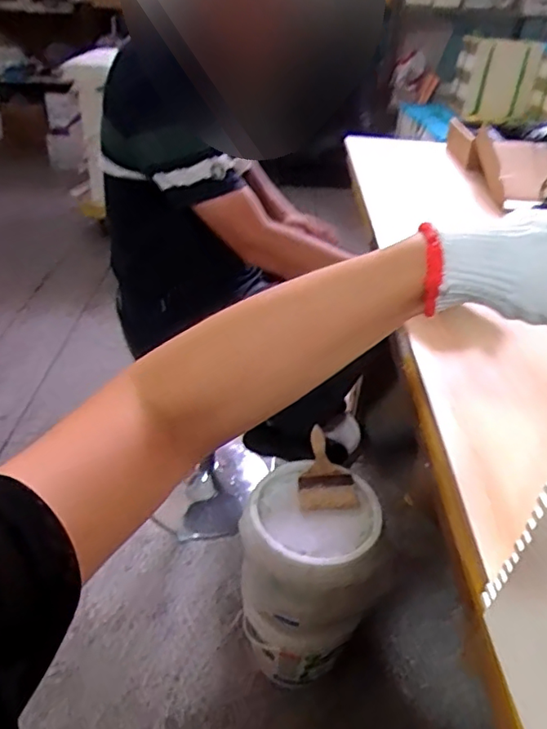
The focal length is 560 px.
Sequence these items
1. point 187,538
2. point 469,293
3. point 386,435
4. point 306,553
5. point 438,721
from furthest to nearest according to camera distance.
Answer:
point 386,435 → point 187,538 → point 438,721 → point 306,553 → point 469,293

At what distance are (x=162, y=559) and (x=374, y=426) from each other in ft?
2.44

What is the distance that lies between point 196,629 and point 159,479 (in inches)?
45.22

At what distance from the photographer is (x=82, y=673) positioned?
4.002 feet

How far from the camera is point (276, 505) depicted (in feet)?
3.44

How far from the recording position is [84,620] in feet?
4.25

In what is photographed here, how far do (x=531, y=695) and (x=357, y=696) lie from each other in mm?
899

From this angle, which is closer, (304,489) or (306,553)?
(306,553)

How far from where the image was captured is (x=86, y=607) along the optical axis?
1.31 metres

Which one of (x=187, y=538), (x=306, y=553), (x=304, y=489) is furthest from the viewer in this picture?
(x=187, y=538)

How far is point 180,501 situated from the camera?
5.174 ft

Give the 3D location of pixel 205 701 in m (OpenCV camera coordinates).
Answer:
(-0.146, 0.724, 1.200)

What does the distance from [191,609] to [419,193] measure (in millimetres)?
1436

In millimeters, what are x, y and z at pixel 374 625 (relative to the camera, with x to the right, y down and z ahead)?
(245, 634, 1360)

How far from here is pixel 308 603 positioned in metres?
0.99

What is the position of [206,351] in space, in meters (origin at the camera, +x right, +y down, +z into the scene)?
(-0.042, -0.008, 0.346)

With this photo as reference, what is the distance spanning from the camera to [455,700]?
1.22 m

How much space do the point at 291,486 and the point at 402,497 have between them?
0.73 m

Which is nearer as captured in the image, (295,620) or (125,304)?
(295,620)

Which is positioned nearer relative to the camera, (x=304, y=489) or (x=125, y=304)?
(x=304, y=489)

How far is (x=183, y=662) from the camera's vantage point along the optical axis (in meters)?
1.26

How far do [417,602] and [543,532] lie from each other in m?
1.10

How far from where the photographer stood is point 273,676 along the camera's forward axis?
4.078 ft
